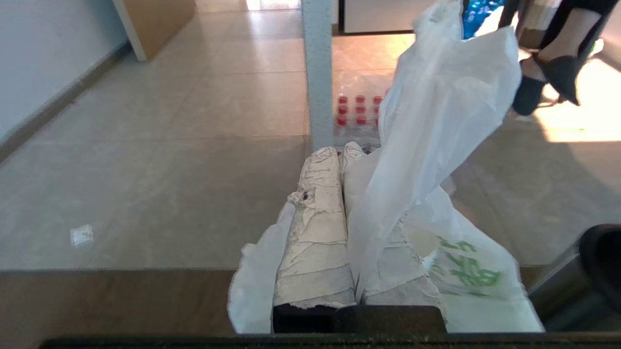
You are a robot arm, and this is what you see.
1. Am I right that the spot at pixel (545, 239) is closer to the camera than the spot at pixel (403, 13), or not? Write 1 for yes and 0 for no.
1
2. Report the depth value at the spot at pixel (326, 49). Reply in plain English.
Looks like 18.6 inches.
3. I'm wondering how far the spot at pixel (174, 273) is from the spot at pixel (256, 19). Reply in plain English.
approx 89.5 inches
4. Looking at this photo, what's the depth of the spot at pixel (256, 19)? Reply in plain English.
99.5 inches, roughly.
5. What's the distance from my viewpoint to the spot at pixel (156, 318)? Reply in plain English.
Looks like 30.7 inches.
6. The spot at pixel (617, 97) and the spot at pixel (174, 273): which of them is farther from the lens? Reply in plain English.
The spot at pixel (617, 97) lies farther out.
